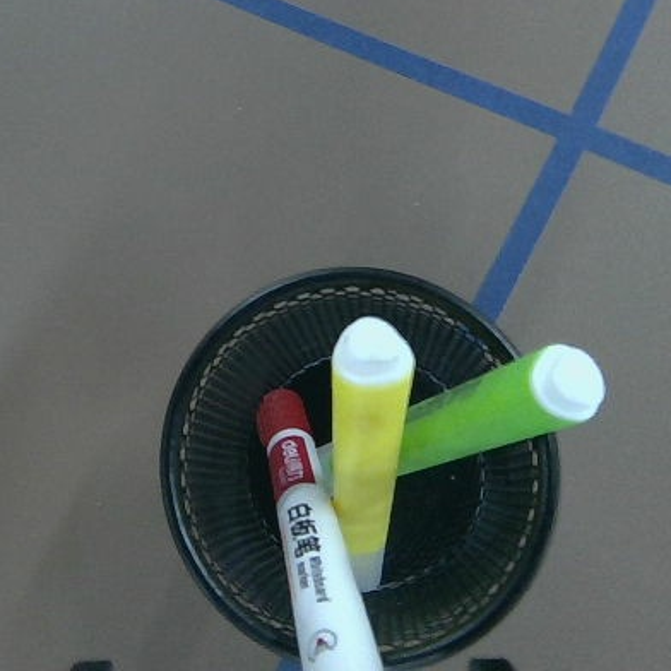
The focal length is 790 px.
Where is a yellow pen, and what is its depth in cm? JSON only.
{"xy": [372, 358], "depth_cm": 16.3}
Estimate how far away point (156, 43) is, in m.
0.331
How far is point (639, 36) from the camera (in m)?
0.293
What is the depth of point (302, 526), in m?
0.191
